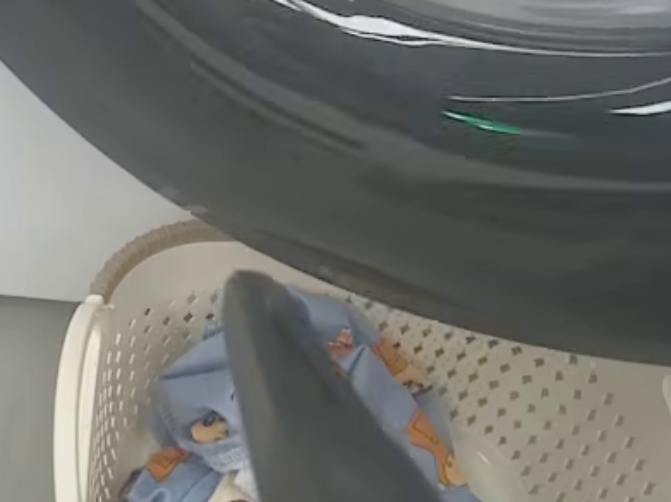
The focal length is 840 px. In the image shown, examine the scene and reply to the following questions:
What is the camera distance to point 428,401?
50.2 cm

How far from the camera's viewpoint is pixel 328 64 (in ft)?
1.088

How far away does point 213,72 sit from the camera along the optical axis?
317 millimetres

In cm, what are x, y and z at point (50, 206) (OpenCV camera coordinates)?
(-14.9, -2.0, 43.5)

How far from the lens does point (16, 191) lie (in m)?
0.421

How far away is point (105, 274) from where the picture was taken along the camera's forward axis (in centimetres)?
38.5

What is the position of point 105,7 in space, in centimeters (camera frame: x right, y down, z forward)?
(-8.3, -8.9, 30.0)

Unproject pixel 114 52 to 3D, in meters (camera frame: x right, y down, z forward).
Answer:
(-0.082, -0.074, 0.310)

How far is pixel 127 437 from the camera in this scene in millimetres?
408

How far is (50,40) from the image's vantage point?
11.97 inches

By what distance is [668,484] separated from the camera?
437 millimetres

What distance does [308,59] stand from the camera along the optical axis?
0.329m
